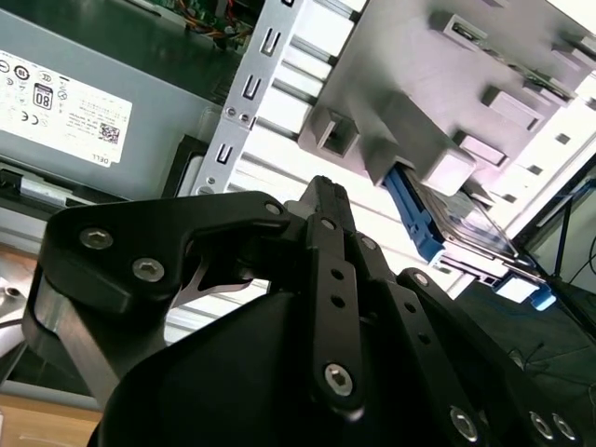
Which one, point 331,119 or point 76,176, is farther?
point 331,119

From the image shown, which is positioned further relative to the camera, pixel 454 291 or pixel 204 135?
pixel 454 291

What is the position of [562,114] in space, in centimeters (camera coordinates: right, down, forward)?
(26.8, -10.8, 36.8)

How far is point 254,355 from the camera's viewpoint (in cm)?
7.0

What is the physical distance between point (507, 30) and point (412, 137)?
0.460 ft

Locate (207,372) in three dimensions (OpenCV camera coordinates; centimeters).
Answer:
(-1.5, 2.6, 6.3)

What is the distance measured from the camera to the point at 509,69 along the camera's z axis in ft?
1.09

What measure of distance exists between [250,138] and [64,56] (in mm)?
202

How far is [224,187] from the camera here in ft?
0.67

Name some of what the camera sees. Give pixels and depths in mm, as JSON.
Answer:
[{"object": "disk", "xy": [466, 228], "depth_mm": 284}]

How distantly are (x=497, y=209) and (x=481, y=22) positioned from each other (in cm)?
21.2

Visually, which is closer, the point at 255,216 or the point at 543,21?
the point at 255,216

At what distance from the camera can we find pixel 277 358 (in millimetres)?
72

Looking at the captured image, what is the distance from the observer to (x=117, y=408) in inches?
2.05

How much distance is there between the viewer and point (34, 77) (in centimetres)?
18.1

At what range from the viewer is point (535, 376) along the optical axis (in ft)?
6.61

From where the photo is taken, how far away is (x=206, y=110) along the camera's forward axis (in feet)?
0.63

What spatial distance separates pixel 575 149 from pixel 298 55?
0.31m
